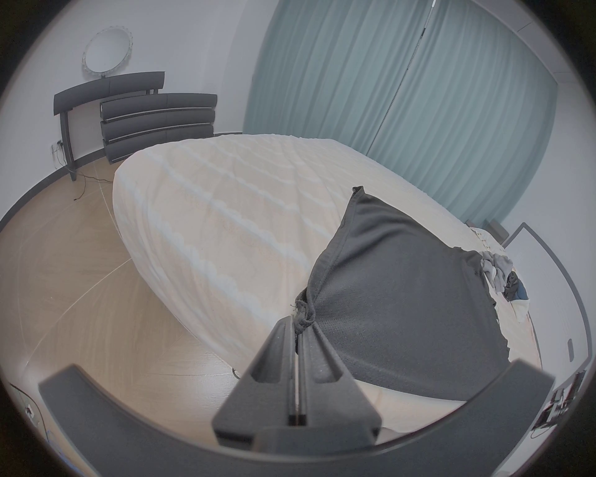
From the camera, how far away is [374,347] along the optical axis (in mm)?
126

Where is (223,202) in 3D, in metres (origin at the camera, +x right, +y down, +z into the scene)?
(-0.110, -0.054, 0.221)

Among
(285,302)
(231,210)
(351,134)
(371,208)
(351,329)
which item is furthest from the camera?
(351,134)

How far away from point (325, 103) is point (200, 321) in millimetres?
1923

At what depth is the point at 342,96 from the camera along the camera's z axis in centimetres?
121.8

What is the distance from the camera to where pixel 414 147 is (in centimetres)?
115.5

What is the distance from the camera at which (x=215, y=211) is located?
0.671 ft

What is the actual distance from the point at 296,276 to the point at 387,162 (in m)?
1.655

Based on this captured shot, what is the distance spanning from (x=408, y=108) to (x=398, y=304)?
1728 mm

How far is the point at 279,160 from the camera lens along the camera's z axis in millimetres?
408

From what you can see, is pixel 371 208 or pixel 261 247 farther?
pixel 371 208

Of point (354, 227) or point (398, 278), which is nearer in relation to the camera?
point (398, 278)

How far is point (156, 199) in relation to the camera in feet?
0.618

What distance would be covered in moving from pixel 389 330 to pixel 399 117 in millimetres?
1735

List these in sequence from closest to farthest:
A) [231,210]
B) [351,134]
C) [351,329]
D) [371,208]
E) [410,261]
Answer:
[351,329] → [231,210] → [410,261] → [371,208] → [351,134]

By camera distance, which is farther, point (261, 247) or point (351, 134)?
point (351, 134)

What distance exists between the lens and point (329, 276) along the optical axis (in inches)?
6.57

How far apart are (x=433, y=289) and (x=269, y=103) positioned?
2.257m

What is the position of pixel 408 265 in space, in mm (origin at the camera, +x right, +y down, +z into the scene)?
(188, 44, 238)

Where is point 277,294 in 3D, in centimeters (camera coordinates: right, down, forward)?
(-2.0, 5.6, 15.8)

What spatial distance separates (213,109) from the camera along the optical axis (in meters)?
1.384

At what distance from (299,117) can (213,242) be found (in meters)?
1.908

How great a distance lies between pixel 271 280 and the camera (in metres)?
0.166
